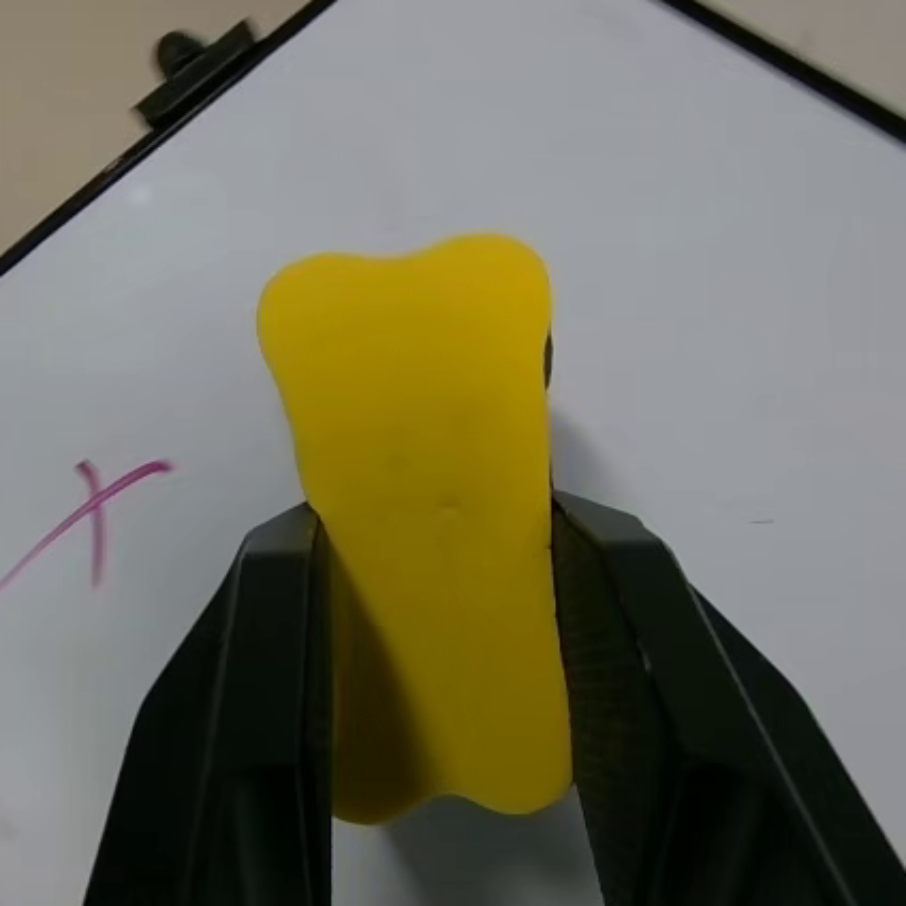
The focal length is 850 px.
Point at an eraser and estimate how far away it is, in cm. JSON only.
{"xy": [428, 507], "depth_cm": 9.3}
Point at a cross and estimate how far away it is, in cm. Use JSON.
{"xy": [97, 507], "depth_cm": 15.6}
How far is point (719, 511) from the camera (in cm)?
12.8
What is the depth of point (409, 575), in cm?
9.3
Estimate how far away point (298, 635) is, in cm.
7.2
